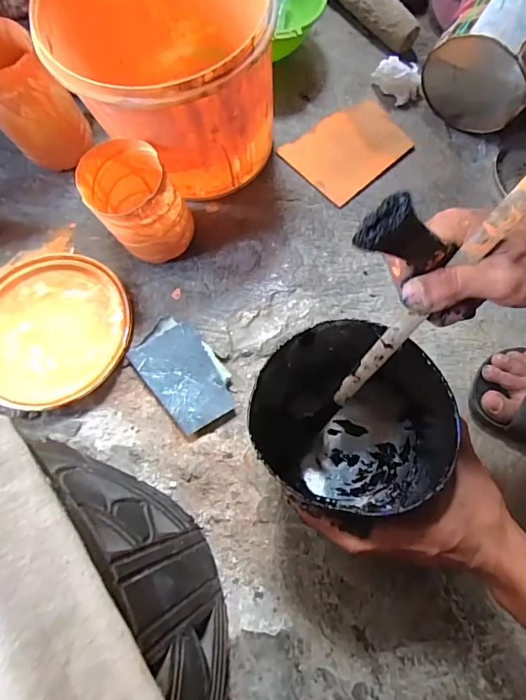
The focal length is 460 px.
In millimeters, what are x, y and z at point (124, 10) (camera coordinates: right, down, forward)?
(-152, -378, 497)

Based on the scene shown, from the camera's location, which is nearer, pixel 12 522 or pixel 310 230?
pixel 12 522

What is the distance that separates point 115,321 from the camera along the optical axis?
0.537 m

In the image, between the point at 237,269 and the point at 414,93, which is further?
the point at 414,93

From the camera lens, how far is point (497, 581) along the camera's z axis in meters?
0.336

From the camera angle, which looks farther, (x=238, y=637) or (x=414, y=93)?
(x=414, y=93)

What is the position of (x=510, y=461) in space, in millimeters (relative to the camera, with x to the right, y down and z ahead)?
(271, 120, 493)

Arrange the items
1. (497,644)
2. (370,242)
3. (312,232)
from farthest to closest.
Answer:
(312,232) → (497,644) → (370,242)

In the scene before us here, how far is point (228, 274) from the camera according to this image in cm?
54.8

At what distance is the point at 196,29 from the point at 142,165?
200mm

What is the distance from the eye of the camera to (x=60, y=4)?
0.453m

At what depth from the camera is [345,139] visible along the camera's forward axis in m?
0.608

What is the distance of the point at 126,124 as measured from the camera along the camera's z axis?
430 millimetres

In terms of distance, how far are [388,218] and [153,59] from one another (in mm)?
495

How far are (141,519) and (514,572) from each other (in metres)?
0.296

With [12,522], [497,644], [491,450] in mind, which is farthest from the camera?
[491,450]

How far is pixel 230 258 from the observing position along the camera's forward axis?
21.75 inches

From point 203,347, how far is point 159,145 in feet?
0.705

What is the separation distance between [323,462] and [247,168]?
34.8 centimetres

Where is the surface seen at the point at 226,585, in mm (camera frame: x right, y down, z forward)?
(-33, 229, 489)

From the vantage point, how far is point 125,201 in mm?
542

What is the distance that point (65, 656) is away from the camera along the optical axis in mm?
185

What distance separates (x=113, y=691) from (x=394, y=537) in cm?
21.3
